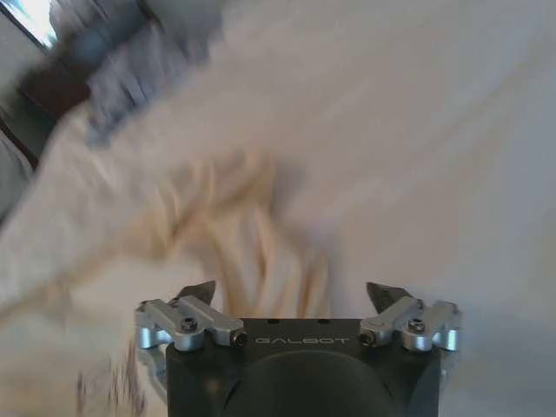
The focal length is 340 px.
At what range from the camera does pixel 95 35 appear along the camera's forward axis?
2.483 meters

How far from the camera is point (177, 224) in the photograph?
452 millimetres

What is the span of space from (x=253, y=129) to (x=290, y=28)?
314 mm

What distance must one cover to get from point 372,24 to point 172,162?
0.384 meters

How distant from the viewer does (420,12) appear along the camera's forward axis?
44.9 centimetres

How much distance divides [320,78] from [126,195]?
385 millimetres

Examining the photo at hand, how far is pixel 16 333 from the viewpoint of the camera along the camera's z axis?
47.9 cm

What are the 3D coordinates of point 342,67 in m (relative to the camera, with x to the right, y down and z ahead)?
(0.096, -0.199, 0.471)

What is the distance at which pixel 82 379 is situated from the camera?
352 mm

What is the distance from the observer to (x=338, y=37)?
1.748 ft

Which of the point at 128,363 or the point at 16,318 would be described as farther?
the point at 16,318

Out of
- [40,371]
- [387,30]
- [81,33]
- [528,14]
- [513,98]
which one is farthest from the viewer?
[81,33]

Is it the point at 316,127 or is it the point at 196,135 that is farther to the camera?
the point at 196,135

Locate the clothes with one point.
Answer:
[235,226]

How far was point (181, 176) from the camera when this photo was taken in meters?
0.532

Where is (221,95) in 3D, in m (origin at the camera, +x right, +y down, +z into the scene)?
(-0.102, -0.221, 0.656)

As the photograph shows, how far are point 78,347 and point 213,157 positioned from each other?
29.9 cm

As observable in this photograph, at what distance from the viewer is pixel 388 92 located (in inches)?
14.67
